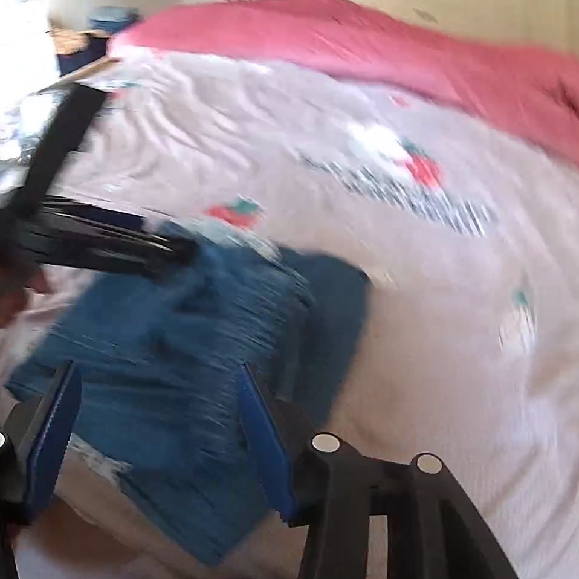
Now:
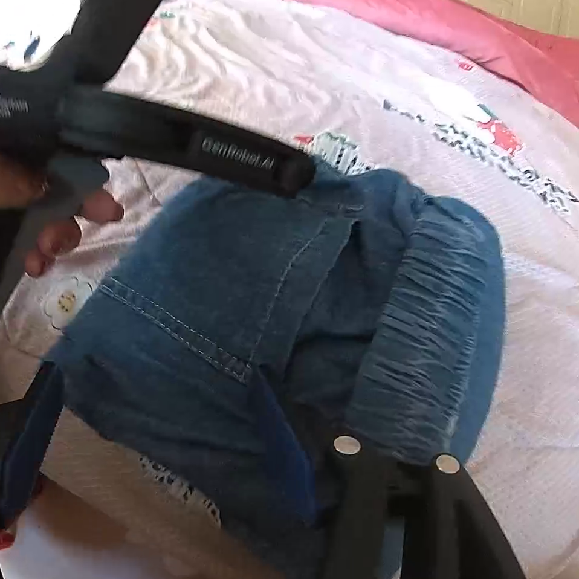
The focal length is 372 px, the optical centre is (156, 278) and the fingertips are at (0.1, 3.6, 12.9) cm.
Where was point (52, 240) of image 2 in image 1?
[9, 304]
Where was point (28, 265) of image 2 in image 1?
out of view
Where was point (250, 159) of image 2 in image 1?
[131, 257]
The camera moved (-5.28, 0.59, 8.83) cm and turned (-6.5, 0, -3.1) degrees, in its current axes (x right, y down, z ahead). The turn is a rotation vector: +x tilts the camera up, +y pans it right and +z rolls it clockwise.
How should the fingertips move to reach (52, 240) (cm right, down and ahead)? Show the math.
Match in image 1: (9, 304)
Lens distortion: too large to triangulate
Estimated depth ~ 14.9 cm
Right of the camera ~ -4.3 cm
Down from the camera ~ -1.6 cm
Offset = (right, down, depth) - fingertips = (-4.3, -1.6, 14.9) - (0.1, 3.6, 12.9) = (-4.4, -5.2, 2.0) cm
If I closed now, would that point be between the fingertips? no
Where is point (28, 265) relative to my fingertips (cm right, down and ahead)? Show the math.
Match in image 1: out of view, so can't triangulate
Estimated depth ~ 14.9 cm
Right of the camera ~ -5.3 cm
Down from the camera ~ -0.5 cm
Offset = (right, down, depth) - fingertips = (-5.3, -0.5, 14.9) - (0.1, 3.6, 12.9) = (-5.4, -4.1, 2.0) cm
If I closed now, would that point be between the fingertips? no
